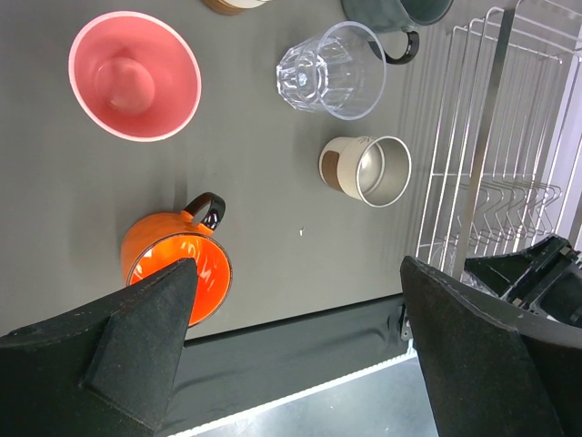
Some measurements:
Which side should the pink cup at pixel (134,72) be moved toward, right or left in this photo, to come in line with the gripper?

right

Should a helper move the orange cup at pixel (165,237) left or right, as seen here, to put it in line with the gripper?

right

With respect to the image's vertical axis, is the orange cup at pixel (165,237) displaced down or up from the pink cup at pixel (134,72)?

down

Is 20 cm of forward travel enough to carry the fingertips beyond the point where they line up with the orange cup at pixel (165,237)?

yes

